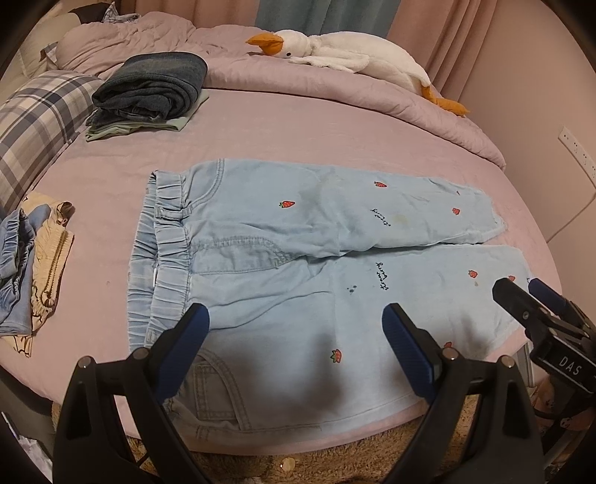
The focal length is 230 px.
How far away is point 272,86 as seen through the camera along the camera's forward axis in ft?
1.560

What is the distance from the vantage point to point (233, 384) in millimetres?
144

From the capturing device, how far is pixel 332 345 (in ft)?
0.585

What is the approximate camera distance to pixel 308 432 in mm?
137

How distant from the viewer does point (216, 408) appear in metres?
0.132

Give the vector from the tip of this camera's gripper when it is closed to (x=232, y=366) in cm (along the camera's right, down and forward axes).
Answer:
(-5.0, 5.9, 2.1)

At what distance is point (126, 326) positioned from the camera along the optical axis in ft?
0.516

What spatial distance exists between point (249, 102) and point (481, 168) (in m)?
0.770

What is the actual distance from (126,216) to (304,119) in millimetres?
381

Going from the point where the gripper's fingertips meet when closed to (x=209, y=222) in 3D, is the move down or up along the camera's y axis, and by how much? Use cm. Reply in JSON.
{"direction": "up", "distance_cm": 5.6}

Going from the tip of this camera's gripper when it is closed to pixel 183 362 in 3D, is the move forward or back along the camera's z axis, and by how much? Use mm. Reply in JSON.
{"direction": "back", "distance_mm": 55}

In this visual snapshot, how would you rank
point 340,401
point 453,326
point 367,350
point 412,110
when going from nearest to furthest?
point 340,401
point 367,350
point 453,326
point 412,110

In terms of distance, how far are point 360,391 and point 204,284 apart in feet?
0.546

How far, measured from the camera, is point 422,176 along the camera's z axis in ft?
1.317

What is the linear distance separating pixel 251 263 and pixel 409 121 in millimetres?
664

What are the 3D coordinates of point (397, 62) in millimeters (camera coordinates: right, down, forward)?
(354, -647, 568)

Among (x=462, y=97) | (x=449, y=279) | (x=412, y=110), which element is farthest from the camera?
(x=462, y=97)

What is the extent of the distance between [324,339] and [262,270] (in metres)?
0.084

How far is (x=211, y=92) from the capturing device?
0.445 metres

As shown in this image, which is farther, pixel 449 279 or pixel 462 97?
pixel 462 97

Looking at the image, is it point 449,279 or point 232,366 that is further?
point 449,279

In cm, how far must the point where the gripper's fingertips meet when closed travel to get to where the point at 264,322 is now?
6.6

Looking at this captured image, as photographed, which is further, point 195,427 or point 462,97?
point 462,97

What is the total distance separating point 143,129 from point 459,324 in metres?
0.604

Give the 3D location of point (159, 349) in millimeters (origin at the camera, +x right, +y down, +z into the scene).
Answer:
(-53, 40, 69)

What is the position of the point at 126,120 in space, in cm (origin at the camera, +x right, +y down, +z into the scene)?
(-32.1, -23.1, 28.9)

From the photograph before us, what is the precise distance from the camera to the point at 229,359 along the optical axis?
0.154 metres
